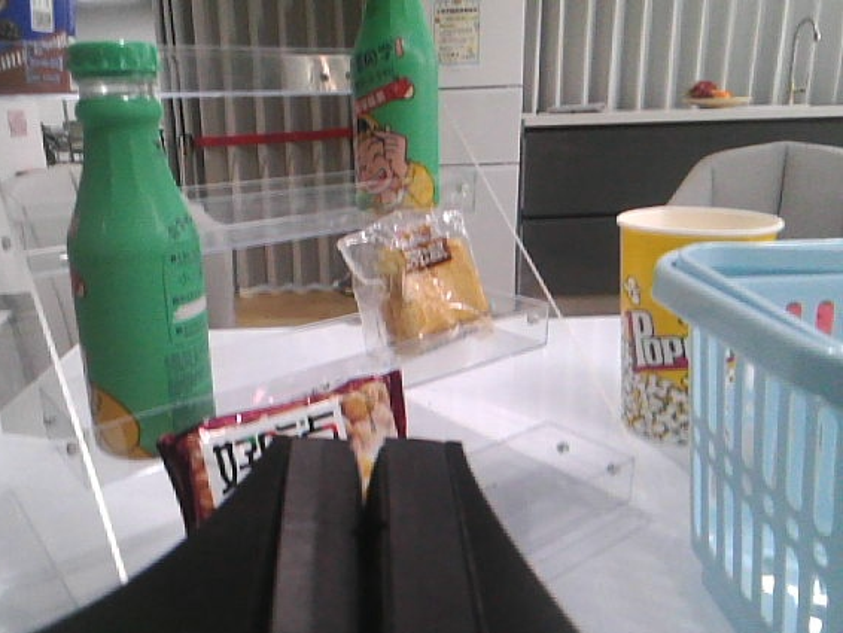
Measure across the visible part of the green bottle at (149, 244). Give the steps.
Physical size ~ 6.3 cm
Endpoints: (68, 256), (199, 237)
Apparent size = sqrt((199 - 68)**2 + (256 - 237)**2) = 132 px
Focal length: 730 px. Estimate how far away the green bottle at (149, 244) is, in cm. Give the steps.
Distance from the camera = focal length * physical size / apparent size = 730 * 6.3 / 132 = 34.8 cm
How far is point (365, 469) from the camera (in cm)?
39.5
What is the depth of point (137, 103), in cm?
34.5
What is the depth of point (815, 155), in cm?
148.2
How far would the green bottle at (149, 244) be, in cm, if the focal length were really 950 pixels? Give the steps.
Distance from the camera = focal length * physical size / apparent size = 950 * 6.3 / 132 = 45.3 cm
